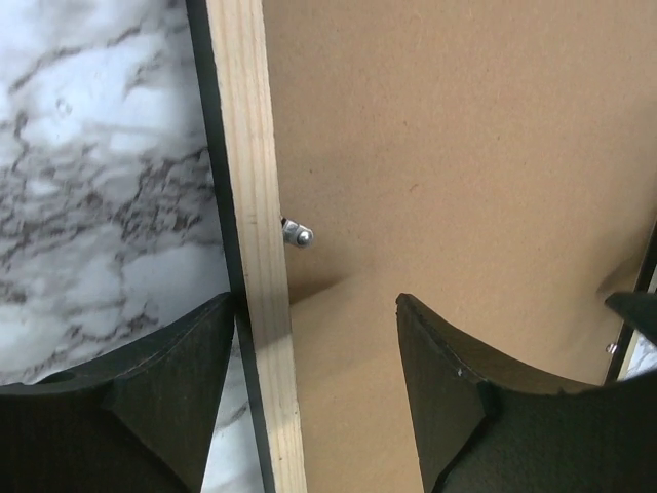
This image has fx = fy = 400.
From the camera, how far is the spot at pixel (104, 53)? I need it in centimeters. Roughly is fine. about 11cm
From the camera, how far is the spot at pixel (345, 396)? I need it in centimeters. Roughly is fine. about 20cm
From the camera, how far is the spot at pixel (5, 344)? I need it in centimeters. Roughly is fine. about 12cm
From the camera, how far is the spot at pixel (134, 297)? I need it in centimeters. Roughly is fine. about 13cm
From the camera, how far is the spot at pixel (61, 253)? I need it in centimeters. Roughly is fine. about 12cm
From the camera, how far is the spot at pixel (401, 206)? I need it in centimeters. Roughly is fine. about 18cm
